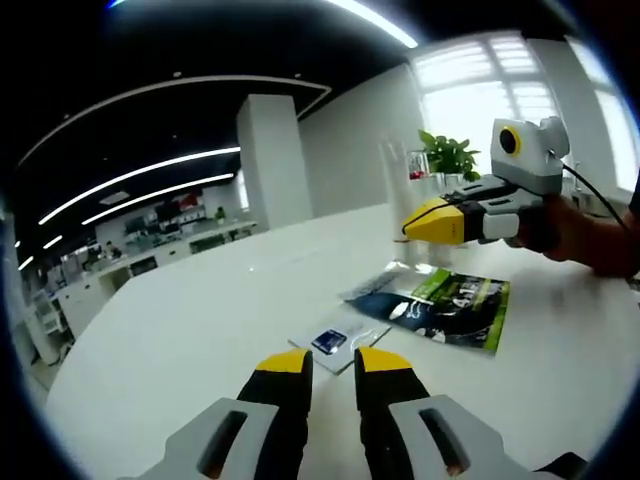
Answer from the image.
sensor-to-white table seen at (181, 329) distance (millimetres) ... 205
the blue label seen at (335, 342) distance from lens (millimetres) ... 161
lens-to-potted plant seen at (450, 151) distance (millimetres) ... 779
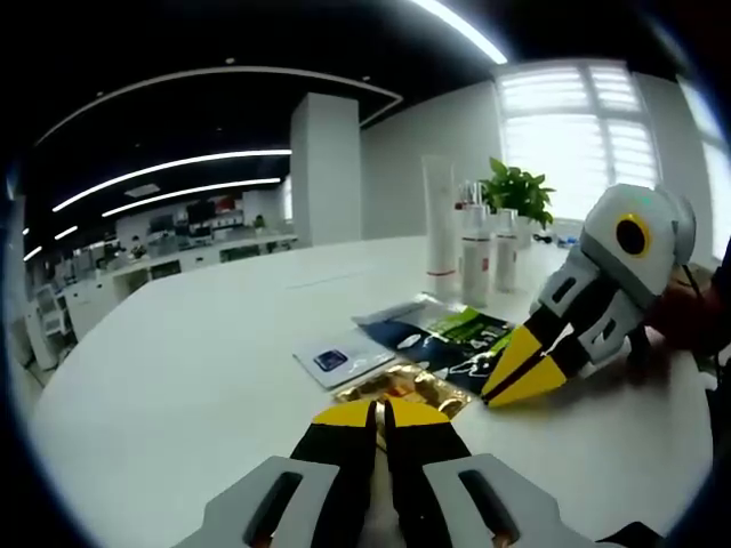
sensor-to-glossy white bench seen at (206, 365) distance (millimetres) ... 173
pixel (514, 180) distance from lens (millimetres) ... 800
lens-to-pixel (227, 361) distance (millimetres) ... 184
